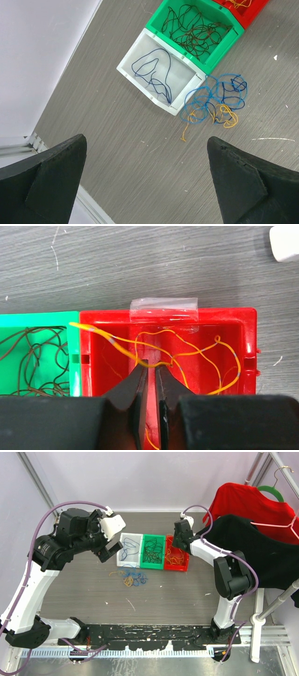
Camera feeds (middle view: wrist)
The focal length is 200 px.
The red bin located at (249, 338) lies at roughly 122 millimetres from the camera.
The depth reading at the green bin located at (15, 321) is 159 millimetres.
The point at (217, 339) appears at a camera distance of 196 millimetres.
